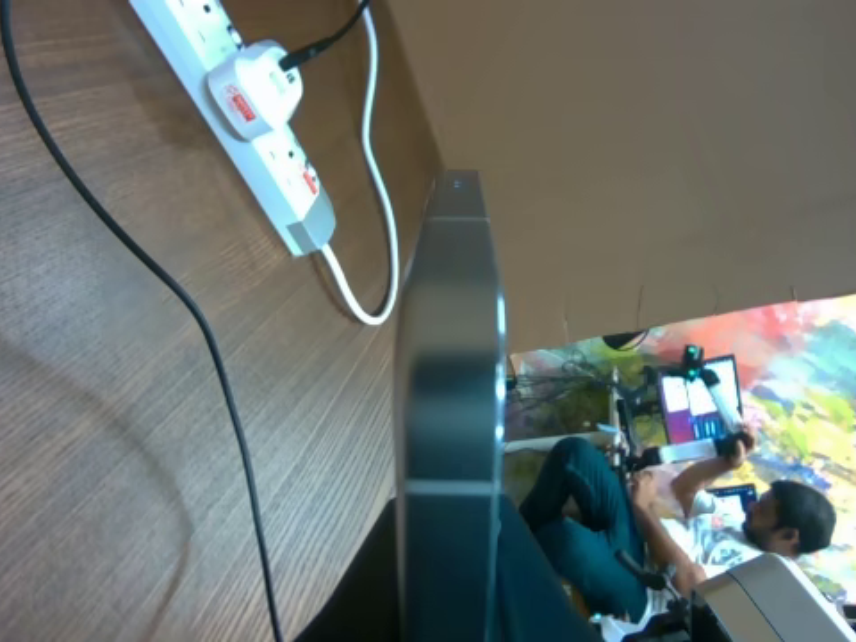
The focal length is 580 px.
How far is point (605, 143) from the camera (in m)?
0.794
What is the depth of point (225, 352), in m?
0.375
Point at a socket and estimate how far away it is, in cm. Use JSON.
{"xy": [275, 157], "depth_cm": 41.6}
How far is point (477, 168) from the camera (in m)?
0.846
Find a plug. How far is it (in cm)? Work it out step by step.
Position in the image: (255, 90)
Opposite edges: (221, 113), (291, 70)
Size in pixels = √((291 − 221)² + (113 − 70)²) = 82 px
True size ≈ 5.5 cm
Depth = focal length × true size ÷ size in pixels = 580 × 5.5 ÷ 82 = 38.9 cm
